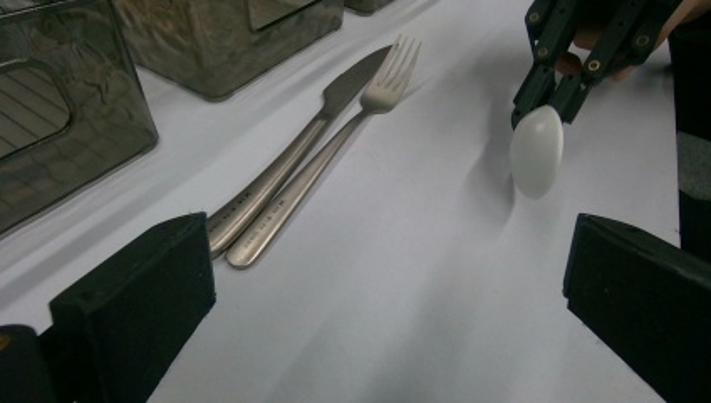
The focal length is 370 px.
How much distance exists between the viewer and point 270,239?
0.543 feet

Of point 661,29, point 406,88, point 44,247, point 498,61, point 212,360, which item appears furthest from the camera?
point 498,61

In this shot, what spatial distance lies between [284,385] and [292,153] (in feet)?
0.381

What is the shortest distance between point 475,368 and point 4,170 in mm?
198

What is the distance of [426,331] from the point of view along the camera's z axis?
0.146 metres

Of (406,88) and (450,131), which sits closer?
(450,131)

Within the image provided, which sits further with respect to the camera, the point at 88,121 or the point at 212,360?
the point at 88,121

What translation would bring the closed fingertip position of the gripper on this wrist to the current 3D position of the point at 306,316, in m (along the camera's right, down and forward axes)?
(-0.029, 0.038, 0.031)

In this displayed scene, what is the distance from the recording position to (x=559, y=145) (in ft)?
0.567

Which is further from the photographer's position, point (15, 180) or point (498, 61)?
point (498, 61)

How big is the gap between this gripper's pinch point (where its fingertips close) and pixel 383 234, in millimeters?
61

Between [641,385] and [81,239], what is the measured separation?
23.7cm

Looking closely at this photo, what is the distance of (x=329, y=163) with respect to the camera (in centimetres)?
20.1

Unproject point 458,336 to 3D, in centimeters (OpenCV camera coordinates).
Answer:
(4.1, 5.4, 14.6)

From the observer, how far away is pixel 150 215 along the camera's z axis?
16.7 cm

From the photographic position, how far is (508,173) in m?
0.212

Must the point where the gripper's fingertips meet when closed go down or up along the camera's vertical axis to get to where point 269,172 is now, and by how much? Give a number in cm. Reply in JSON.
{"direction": "up", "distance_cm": 2.3}

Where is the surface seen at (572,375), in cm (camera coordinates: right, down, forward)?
(8.4, 6.8, 14.1)

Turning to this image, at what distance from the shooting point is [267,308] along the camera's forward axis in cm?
14.5

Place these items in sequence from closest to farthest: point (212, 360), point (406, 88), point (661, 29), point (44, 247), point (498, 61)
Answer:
point (212, 360), point (44, 247), point (661, 29), point (406, 88), point (498, 61)

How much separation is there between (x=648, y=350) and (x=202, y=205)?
16.8cm

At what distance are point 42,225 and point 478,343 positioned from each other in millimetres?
192

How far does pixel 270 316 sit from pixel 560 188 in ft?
0.569

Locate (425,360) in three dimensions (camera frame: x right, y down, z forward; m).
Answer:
(0.026, 0.060, 0.138)

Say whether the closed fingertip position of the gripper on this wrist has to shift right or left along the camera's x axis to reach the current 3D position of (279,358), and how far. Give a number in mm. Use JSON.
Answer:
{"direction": "left", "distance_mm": 38}

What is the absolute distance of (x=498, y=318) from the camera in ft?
0.502

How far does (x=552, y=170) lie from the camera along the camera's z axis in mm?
175
